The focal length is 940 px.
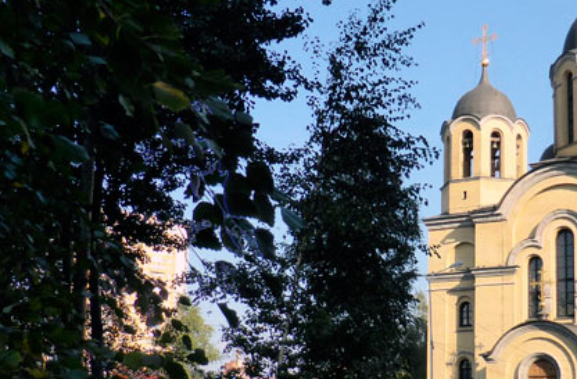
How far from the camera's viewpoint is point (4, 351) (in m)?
2.33

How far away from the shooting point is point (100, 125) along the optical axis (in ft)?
8.46

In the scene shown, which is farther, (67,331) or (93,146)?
(93,146)

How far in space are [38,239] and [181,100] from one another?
1472 mm

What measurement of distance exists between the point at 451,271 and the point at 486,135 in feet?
21.6

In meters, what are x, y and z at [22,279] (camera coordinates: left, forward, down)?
(1.00, 3.62, 0.34)

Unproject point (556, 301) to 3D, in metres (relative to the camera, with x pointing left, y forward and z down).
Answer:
(-11.26, 38.63, 4.71)

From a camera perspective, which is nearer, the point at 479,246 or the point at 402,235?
the point at 402,235

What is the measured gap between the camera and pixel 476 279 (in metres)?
40.2

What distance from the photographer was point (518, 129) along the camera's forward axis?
4387 centimetres

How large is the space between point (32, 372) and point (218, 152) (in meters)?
0.80

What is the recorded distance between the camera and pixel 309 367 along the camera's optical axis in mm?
11872

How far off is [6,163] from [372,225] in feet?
29.8

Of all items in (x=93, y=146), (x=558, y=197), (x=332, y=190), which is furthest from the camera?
(x=558, y=197)

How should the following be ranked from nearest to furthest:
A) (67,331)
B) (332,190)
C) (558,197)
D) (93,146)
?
(67,331) < (93,146) < (332,190) < (558,197)

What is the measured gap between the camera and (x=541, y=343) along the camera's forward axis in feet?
119

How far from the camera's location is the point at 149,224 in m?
14.3

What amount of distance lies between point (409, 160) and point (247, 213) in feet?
33.6

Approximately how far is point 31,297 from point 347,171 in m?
9.25

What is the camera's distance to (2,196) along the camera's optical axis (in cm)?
290

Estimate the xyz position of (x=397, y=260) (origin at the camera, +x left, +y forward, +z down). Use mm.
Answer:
(-1439, 12322, 934)

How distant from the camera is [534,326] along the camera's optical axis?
36.5 metres

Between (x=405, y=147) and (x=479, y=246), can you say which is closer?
(x=405, y=147)
